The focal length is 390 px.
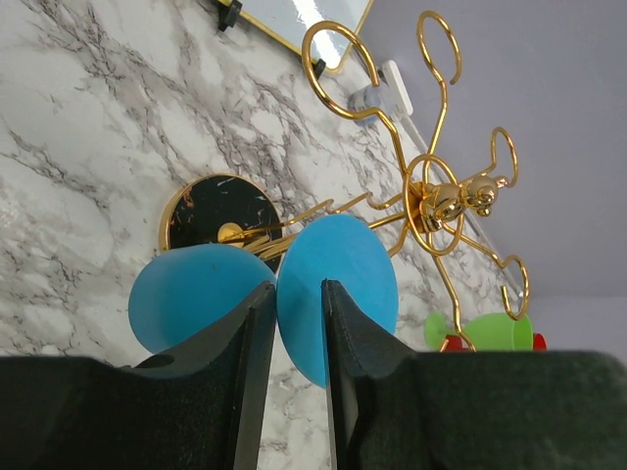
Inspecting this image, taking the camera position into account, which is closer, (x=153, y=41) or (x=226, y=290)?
(x=226, y=290)

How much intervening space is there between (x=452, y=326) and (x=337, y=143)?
451 millimetres

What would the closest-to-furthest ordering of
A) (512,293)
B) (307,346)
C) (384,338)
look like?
(384,338) < (307,346) < (512,293)

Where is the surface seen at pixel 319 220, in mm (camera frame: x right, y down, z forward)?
(1, -8, 161)

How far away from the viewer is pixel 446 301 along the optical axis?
792 millimetres

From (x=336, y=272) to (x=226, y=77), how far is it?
0.419 metres

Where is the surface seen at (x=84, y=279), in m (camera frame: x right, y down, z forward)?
(-0.223, 0.038, 0.366)

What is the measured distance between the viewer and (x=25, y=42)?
1.155 feet

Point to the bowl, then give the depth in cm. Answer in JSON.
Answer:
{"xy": [191, 295], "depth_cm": 21.7}

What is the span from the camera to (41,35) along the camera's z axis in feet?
1.182

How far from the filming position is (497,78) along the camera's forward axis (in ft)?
2.098

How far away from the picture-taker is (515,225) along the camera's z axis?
2.914 ft

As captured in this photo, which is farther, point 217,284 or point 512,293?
point 512,293

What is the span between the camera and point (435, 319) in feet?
2.472

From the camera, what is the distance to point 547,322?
1.004 m

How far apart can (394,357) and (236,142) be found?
1.507 feet

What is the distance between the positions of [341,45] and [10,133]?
438mm

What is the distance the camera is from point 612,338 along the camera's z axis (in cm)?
88.5
